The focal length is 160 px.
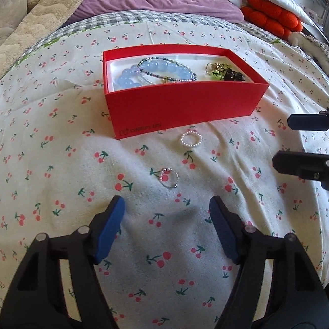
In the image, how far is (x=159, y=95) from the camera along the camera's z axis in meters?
0.12

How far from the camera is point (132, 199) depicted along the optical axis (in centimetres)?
12.0

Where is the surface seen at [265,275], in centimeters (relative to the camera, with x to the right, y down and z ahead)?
(9.2, 10.4, 9.2)

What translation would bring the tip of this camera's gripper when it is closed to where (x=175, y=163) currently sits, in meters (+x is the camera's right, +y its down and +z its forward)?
(0.010, -0.032, 0.010)

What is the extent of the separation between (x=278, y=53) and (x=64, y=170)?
62.6cm

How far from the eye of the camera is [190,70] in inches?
5.93

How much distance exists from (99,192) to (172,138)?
85mm

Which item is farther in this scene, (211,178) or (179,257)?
(211,178)

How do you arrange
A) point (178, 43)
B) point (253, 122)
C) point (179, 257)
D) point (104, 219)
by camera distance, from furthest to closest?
point (178, 43)
point (253, 122)
point (179, 257)
point (104, 219)

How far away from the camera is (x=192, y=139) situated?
15.3 cm

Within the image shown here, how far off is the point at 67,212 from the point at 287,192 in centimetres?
22.5

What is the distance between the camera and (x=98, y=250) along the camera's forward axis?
0.06 metres

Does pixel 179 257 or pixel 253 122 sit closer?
pixel 179 257

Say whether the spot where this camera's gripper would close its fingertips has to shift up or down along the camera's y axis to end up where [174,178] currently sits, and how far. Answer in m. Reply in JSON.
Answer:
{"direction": "up", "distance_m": 0.018}

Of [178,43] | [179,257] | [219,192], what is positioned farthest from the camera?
[178,43]

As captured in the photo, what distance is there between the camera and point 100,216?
0.09 metres

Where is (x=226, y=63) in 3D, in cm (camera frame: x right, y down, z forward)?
(8.8, -14.1, 17.3)

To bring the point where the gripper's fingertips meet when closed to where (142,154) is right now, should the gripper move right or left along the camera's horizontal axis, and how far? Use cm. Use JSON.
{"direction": "left", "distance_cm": 2.1}

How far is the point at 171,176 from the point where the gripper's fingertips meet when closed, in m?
0.02

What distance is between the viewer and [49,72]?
6.92 inches

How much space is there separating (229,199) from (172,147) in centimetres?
7.1

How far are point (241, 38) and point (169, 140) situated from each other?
0.43m

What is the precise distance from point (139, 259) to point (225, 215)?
0.07 meters

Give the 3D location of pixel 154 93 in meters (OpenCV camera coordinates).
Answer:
(-0.008, -0.056, 0.114)

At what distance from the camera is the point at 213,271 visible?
3.93 inches

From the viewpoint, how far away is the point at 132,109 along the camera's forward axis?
12.2cm
